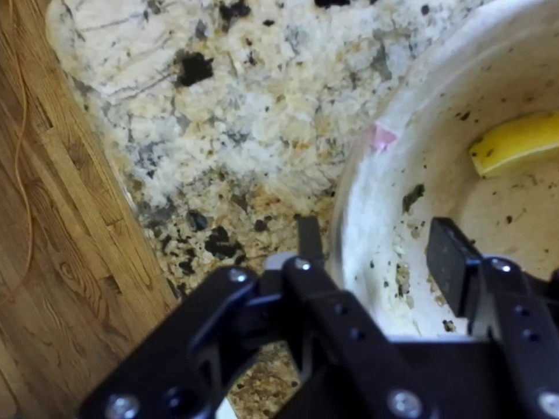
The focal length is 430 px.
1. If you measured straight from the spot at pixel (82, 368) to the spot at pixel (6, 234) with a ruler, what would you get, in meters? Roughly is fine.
about 0.49 m
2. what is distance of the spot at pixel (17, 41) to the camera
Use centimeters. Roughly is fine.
about 124 cm
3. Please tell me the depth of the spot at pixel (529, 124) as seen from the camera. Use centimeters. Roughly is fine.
about 19 cm
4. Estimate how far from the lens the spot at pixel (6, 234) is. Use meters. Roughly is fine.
about 1.37 m
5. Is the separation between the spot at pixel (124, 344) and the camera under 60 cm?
no
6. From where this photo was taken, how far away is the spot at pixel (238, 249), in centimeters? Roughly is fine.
about 24 cm
